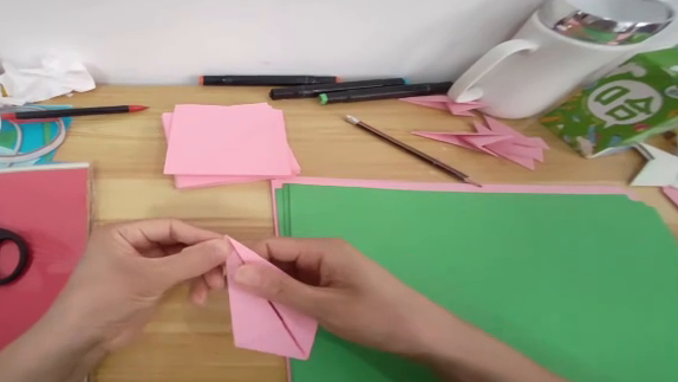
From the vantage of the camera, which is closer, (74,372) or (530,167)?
(74,372)

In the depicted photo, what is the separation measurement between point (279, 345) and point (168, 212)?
5.81 inches

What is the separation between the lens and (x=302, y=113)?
0.39 m

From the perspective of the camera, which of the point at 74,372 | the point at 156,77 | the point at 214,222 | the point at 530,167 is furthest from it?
the point at 530,167

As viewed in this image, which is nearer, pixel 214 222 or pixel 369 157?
pixel 214 222

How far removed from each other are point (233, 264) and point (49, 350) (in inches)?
4.16

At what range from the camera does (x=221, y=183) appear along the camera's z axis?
312 millimetres

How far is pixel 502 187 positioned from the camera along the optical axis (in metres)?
0.40

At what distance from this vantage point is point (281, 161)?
0.33 meters

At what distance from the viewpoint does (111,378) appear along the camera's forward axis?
0.729ft

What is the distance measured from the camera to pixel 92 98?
32.0 centimetres

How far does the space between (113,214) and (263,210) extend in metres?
0.12

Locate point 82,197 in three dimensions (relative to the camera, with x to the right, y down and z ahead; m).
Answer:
(-0.202, 0.010, 0.259)

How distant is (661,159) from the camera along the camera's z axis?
1.494 ft

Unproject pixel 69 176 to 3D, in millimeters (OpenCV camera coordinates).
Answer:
(-218, -13, 261)

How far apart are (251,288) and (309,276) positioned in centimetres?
3.9

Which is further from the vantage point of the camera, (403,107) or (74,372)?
(403,107)

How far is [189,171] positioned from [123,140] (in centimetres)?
8.7

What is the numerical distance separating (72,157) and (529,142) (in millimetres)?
419

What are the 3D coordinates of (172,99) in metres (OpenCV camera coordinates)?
(-0.167, -0.125, 0.351)

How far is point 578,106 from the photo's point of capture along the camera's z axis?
0.42 meters

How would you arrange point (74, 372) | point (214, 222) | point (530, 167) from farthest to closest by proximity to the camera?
point (530, 167) → point (214, 222) → point (74, 372)

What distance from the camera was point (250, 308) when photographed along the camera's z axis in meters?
0.22
